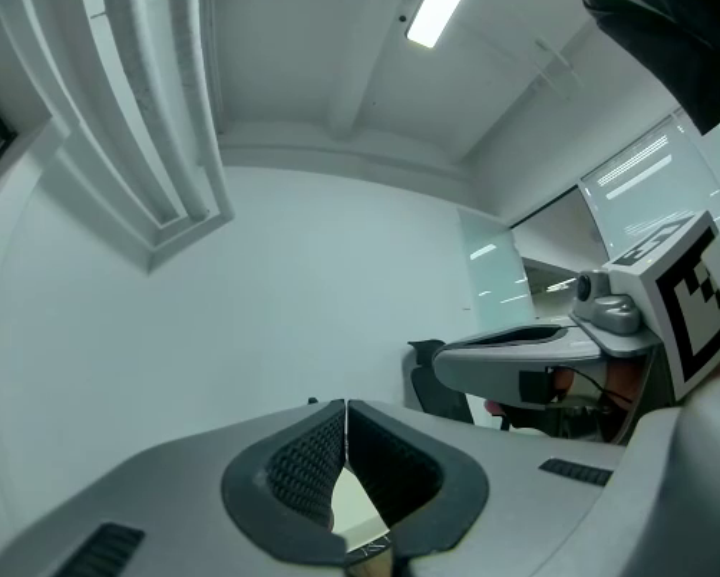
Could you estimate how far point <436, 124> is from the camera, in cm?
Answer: roughly 237.0 cm
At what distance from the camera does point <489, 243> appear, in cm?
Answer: roughly 223.6 cm
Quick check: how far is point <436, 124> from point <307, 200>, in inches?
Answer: roughly 83.8 in
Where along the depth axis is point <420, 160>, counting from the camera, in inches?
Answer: roughly 99.4 in
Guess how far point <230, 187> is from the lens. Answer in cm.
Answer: roughly 148.1 cm
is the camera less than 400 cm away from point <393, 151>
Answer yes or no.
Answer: yes
